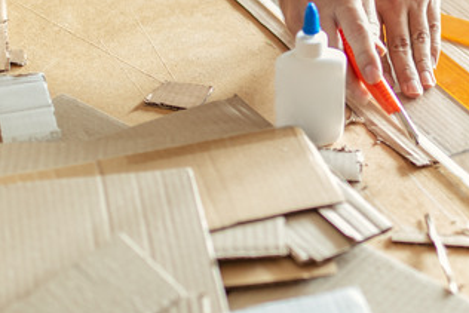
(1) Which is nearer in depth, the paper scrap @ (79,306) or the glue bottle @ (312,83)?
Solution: The paper scrap
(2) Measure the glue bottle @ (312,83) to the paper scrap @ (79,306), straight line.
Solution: 12in
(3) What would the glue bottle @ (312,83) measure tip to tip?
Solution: 5in
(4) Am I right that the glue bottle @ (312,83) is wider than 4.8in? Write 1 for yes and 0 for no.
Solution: 0
